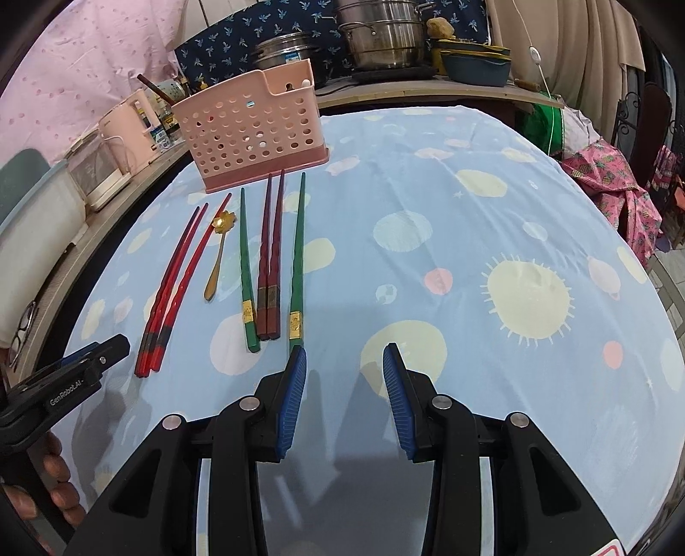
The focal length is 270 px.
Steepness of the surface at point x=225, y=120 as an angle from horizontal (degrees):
88
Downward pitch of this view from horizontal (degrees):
48
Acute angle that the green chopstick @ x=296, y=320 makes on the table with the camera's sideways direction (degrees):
85
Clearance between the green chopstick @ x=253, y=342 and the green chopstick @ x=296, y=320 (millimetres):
21
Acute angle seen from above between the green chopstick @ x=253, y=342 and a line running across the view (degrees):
72
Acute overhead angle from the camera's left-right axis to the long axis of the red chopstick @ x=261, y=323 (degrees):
80
